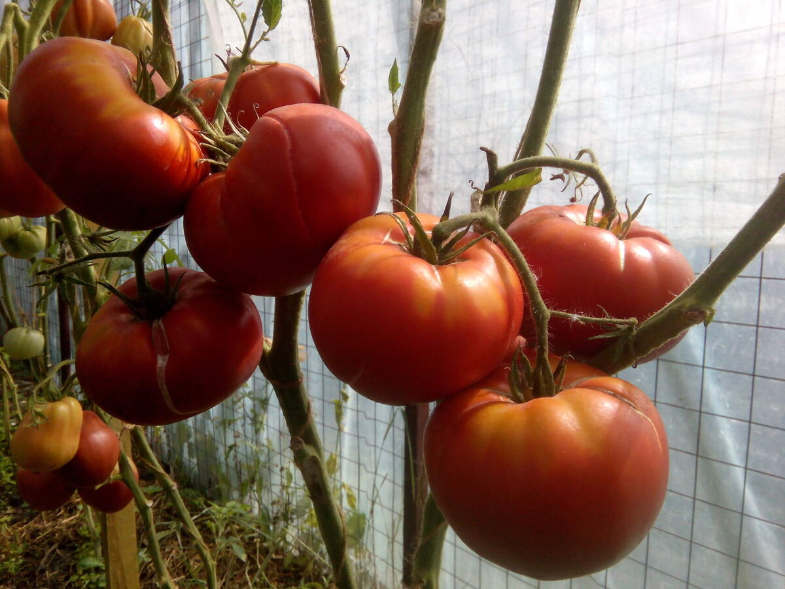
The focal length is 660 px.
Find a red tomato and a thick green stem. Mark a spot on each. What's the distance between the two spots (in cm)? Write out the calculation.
Red tomato: pixel (549, 474), depth: about 25.3 cm
Thick green stem: pixel (525, 280), depth: about 26.1 cm
Difference in the image plane: about 7.4 cm
Depth difference = 26.1 - 25.3 = 0.8 cm
Total distance = sqrt(difference in the image plane^2 + depth difference^2) = sqrt(7.4^2 + 0.8^2) = 7.4 cm
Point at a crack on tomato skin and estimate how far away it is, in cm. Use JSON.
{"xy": [161, 364], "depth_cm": 33.9}
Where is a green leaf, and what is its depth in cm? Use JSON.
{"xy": [519, 181], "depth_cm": 26.0}
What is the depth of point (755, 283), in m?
0.75
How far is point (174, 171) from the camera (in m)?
0.30
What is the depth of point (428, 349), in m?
0.25
